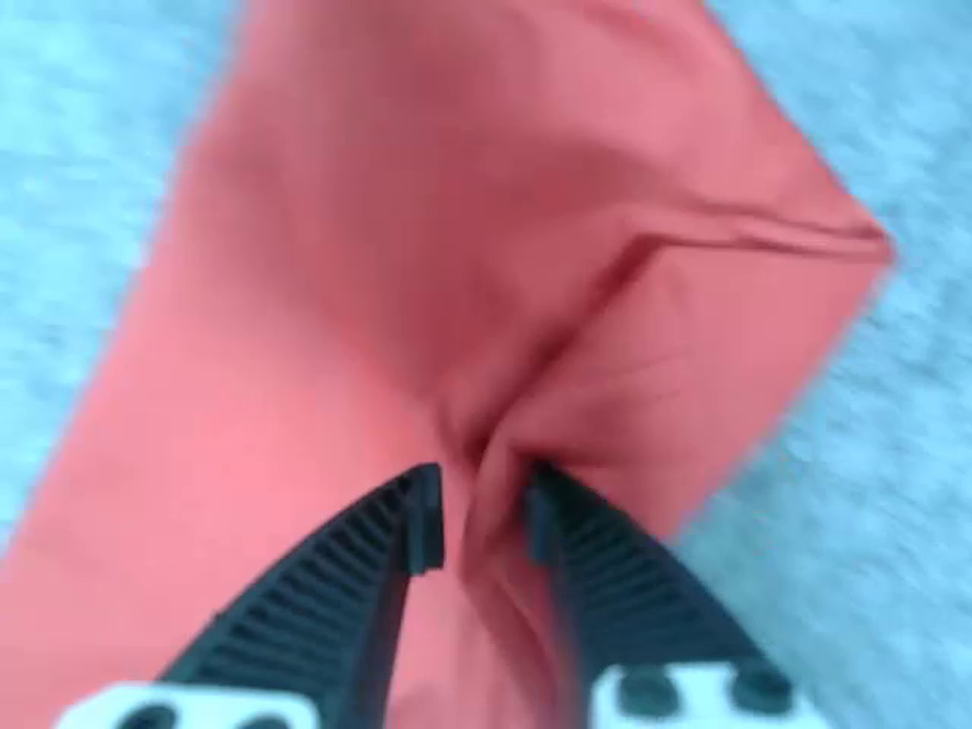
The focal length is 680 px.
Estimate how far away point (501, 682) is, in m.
0.158
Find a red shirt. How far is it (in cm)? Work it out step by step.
Position in the image: (454, 227)
Opposite edges: (102, 364), (816, 364)
Size in the image = 816 - 102 = 714 px
Actual size ≈ 16.7 cm
Depth = focal length · actual size / size in the image = 680 · 16.7 / 714 = 15.9 cm
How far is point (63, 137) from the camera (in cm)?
16.3
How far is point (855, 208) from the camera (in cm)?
13.9
